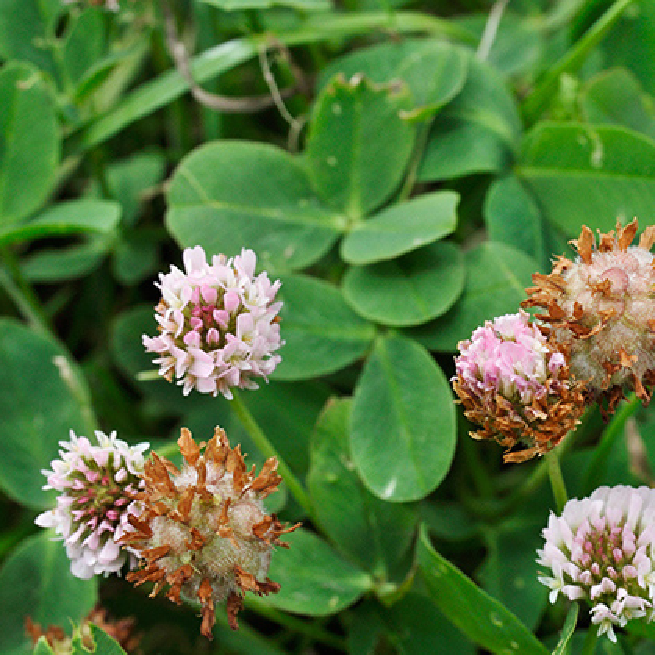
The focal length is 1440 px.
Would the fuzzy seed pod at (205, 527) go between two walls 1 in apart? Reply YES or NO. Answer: YES
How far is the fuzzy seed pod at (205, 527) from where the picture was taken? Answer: Around 0.122 m.
